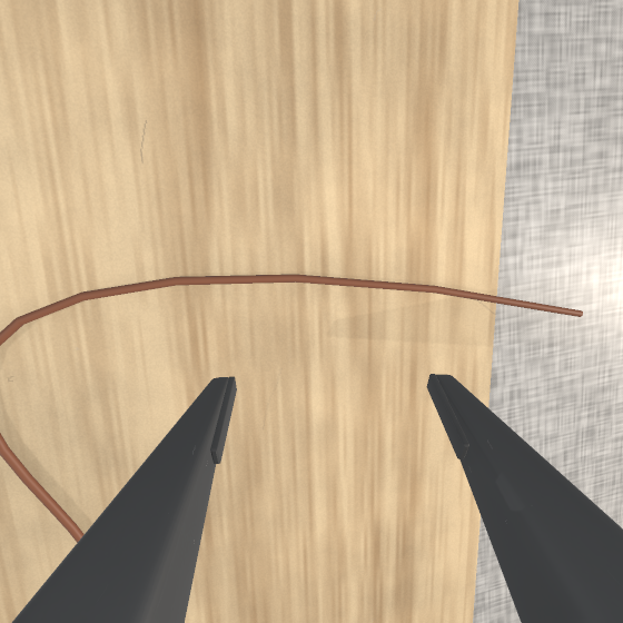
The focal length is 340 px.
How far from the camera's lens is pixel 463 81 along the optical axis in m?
0.141

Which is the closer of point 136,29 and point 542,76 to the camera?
point 136,29

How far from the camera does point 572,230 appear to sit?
165 millimetres

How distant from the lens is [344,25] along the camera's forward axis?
5.08 inches

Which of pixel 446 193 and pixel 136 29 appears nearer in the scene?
pixel 136 29

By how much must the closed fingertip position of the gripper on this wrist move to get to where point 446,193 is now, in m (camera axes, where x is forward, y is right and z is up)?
(0.028, 0.051, 0.076)

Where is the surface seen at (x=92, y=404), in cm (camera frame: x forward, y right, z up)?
(13.7, -8.8, -3.7)

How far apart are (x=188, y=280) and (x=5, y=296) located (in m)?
0.065

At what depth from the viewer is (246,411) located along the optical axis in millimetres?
149

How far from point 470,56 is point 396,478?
0.192m

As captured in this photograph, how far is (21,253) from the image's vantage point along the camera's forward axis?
0.403 ft

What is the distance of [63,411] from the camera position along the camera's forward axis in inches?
5.32

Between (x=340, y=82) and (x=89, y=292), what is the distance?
0.125 meters

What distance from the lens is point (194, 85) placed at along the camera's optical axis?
0.405ft

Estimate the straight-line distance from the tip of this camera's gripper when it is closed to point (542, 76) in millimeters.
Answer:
161

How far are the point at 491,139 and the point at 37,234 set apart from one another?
0.184m

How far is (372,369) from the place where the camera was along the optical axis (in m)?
0.157

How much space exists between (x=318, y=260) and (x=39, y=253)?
0.341 feet

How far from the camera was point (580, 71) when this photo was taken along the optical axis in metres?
0.152

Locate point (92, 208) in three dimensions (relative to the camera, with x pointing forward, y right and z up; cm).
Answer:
(12.5, -8.0, 3.8)

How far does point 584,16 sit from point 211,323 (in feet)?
0.680

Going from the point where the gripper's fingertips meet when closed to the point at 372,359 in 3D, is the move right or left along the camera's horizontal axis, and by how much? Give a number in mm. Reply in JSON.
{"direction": "right", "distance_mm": 20}

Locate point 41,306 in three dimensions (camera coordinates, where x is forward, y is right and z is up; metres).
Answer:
(0.127, -0.101, 0.002)
